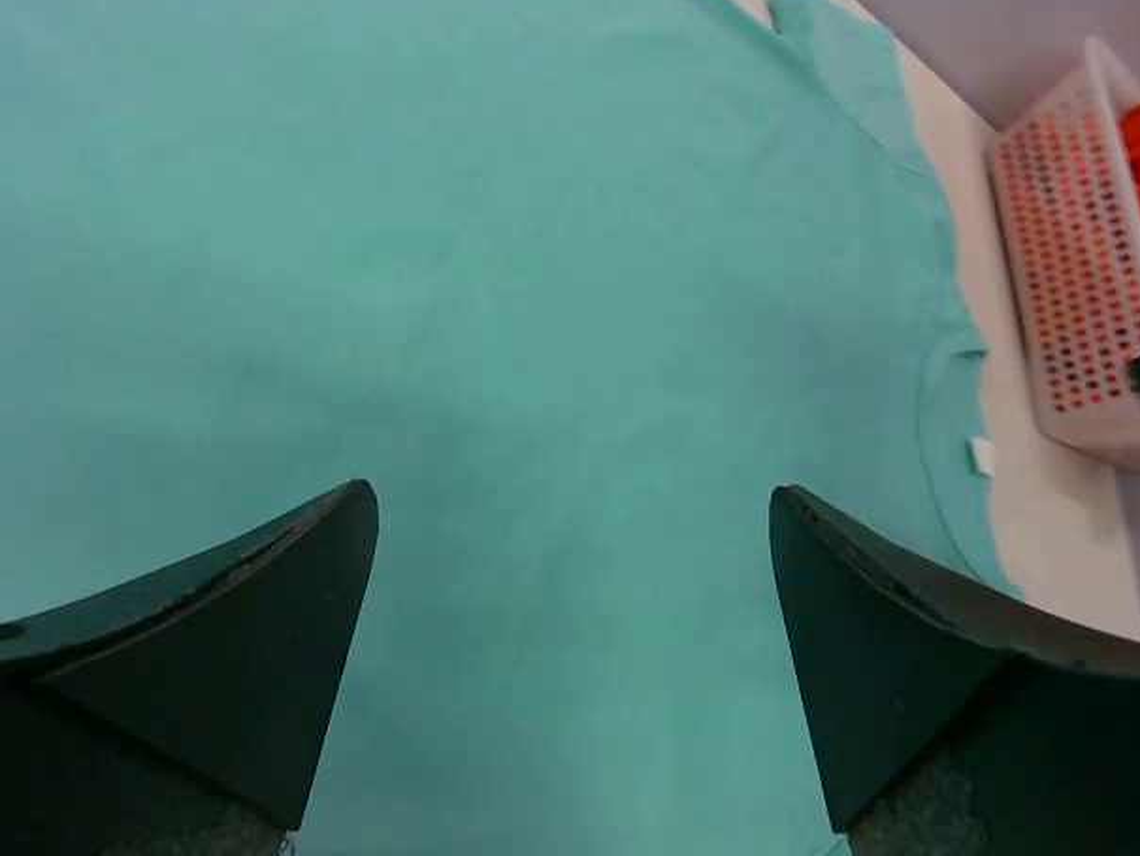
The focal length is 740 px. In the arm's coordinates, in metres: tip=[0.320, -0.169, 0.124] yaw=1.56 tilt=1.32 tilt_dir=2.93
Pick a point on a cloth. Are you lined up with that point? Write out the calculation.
Cloth: at (554, 251)
Where the gripper would land if lowered straight down: (376, 562)
Offset right in the image: about 0.058 m
Offset up in the image: about 0.133 m
Image right, in the arm's axes = (cos(yaw), sin(yaw)) = (cos(1.56), sin(1.56)) = (0.011, 1.000)
Image up, in the arm's axes = (-sin(yaw), cos(yaw)) = (-1.000, 0.011)
Move = offset right * image right + offset up * image up = 0.058 * (0.011, 1.000) + 0.133 * (-1.000, 0.011) = (-0.132, 0.059) m
Target = tip + move = (0.320, -0.169) + (-0.132, 0.059) = (0.188, -0.110) m
Length of the move = sqrt((-0.132)^2 + 0.059^2) = 0.145 m
Lined up (within 0.02 m)? 0.145 >= 0.02, so no
